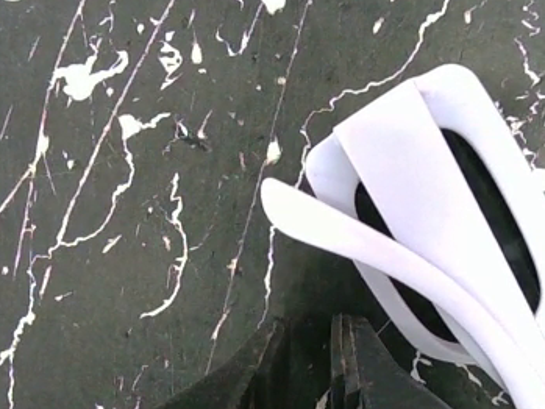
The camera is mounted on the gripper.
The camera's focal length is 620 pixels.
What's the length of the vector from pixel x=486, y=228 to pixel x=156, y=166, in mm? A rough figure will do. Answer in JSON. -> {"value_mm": 86}
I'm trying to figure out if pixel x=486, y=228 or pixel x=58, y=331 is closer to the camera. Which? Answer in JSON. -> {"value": "pixel x=486, y=228"}
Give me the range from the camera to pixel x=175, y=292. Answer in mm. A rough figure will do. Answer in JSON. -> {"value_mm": 165}
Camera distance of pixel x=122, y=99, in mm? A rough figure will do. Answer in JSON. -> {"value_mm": 167}
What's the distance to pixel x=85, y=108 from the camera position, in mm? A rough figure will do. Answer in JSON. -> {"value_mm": 170}
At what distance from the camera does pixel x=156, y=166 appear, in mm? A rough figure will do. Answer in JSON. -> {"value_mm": 165}
